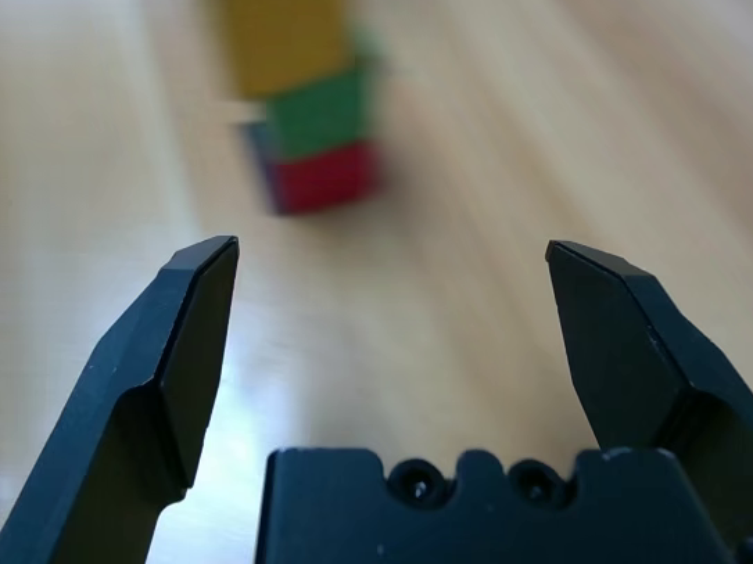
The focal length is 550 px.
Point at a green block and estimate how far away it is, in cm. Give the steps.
Position in the image: (319, 117)
Edges: (274, 146), (370, 82)
Size in the image = √((370 - 274)² + (146 - 82)²) = 115 px
Physical size ≈ 3.8 cm
Distance = focal length · physical size / size in the image = 550 · 3.8 / 115 = 18.2 cm
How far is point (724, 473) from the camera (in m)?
0.076
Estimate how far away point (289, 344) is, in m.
0.203
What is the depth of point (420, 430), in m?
0.188
